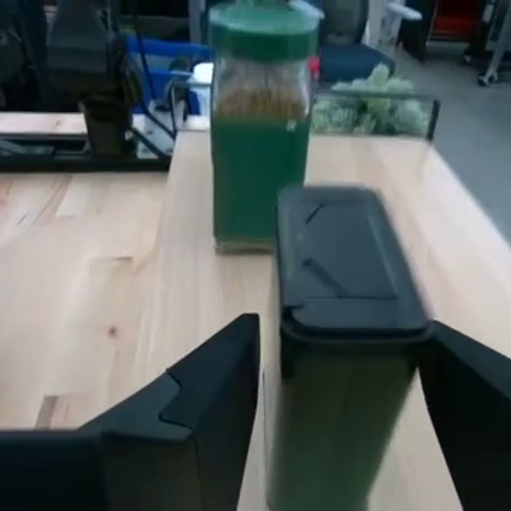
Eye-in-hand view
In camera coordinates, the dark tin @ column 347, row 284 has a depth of 9.8 cm.
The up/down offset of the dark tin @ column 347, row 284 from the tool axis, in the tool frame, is 1.6 cm up.
